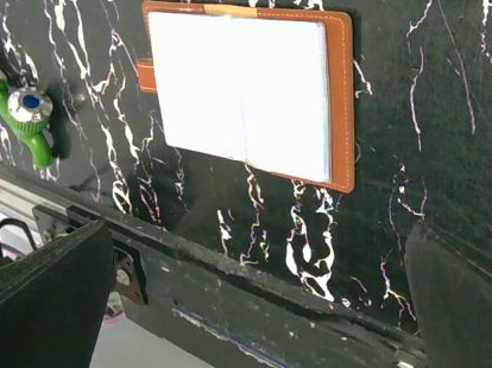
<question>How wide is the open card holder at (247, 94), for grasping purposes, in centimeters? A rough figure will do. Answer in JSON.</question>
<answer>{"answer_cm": 10}</answer>
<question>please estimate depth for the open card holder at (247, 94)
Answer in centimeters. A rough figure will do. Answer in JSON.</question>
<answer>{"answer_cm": 31}</answer>
